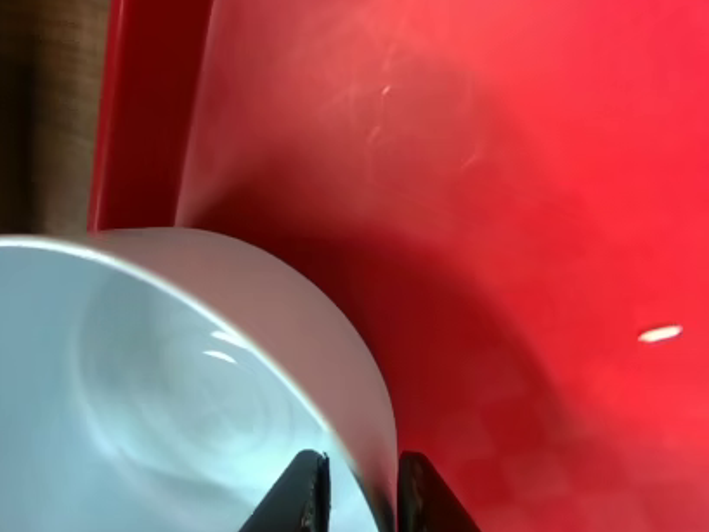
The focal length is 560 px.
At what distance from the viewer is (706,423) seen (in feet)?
0.352

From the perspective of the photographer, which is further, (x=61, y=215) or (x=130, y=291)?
(x=61, y=215)

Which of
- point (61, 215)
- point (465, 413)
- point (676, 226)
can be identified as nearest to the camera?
point (676, 226)

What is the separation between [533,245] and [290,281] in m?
0.049

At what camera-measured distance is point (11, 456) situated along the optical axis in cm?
13.5

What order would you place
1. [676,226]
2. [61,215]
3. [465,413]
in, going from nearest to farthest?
1. [676,226]
2. [465,413]
3. [61,215]

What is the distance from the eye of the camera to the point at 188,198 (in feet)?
0.489

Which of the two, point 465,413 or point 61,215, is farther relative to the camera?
point 61,215

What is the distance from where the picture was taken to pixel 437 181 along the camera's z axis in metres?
0.118

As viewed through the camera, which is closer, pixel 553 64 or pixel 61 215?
pixel 553 64

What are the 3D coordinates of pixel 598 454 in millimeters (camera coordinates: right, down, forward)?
(52, 40, 118)

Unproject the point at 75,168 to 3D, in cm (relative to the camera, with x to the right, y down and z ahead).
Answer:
(-8.3, -2.9, 16.8)

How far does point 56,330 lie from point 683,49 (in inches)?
5.70

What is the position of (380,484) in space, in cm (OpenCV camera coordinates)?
(0.4, 3.4, 8.7)

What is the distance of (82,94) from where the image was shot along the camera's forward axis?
159 mm

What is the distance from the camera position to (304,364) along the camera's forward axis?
0.302ft

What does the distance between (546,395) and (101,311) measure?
108mm

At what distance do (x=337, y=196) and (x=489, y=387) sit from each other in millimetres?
55

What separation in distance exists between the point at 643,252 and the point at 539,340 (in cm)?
2.7

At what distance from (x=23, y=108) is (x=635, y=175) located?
169 mm

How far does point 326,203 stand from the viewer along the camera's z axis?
0.131m

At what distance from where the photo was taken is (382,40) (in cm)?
11.6

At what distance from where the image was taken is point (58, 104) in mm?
164
